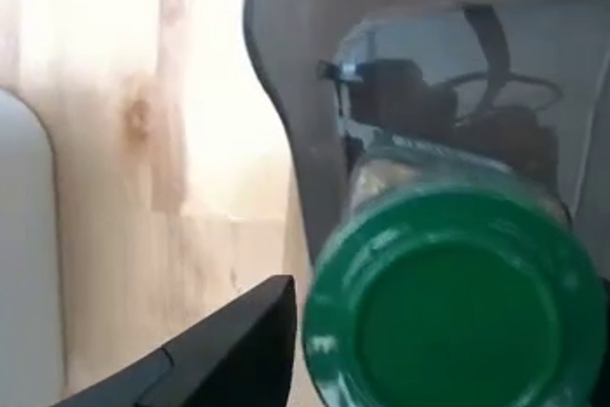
<question>In the left-right direction, how far is the green lid at (454, 329) from the fingers?</question>
<answer>Right 0.1 cm.</answer>
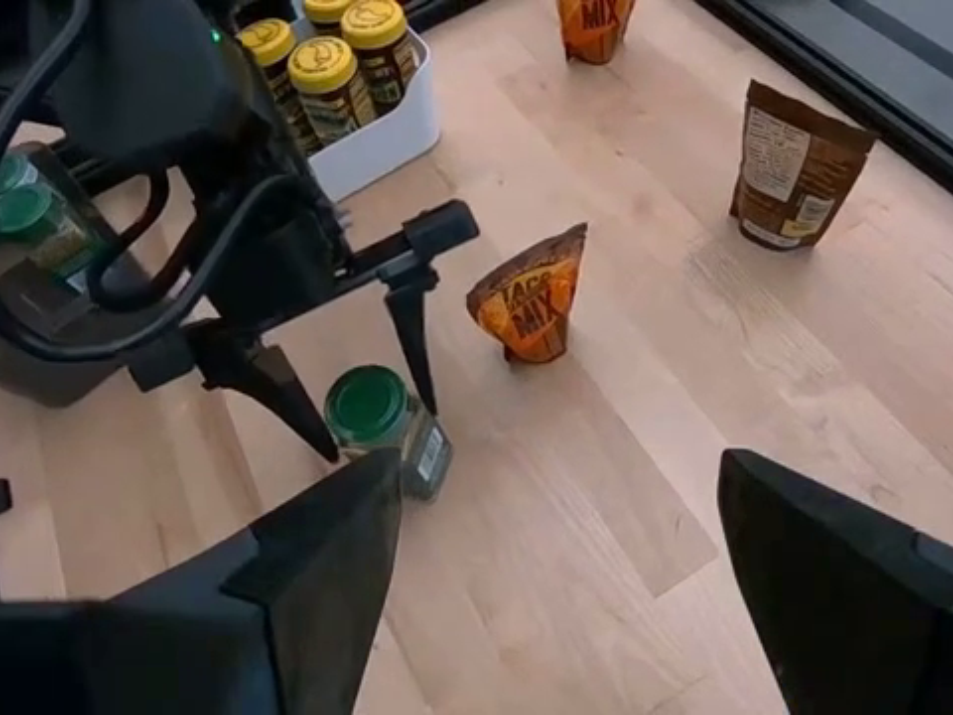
<question>In the left-right direction, how far is the brown packet at (807, 151) from the fingers?</question>
<answer>Right 17.6 cm.</answer>
